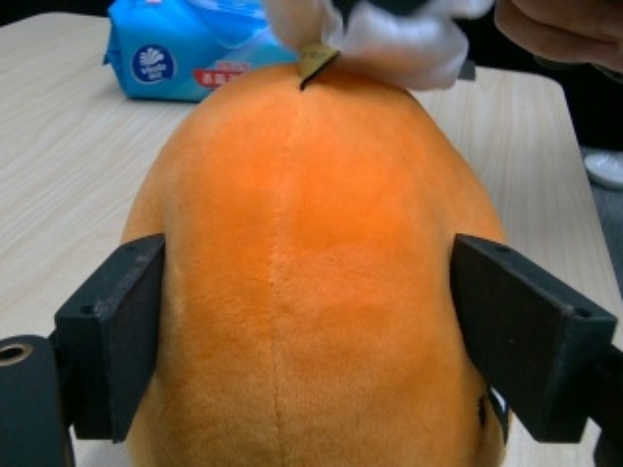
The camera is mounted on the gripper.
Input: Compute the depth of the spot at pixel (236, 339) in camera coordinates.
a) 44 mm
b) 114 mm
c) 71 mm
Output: c
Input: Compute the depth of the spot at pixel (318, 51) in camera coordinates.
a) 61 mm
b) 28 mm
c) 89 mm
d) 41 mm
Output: c
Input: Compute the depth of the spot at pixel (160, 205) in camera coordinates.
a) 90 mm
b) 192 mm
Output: a
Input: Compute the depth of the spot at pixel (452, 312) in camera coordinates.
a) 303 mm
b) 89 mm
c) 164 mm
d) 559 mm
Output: b
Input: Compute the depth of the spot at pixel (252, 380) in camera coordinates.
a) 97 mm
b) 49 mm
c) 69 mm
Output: c
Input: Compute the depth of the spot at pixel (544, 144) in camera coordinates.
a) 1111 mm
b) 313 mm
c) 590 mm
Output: b
